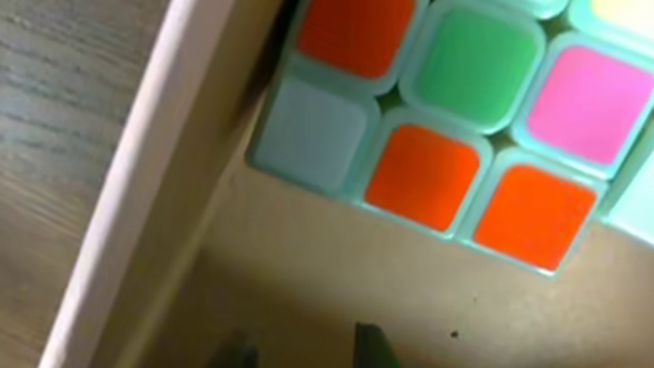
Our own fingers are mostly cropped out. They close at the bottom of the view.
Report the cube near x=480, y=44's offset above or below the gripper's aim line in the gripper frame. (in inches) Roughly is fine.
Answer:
2 up
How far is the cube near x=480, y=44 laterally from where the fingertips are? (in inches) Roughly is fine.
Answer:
1 right
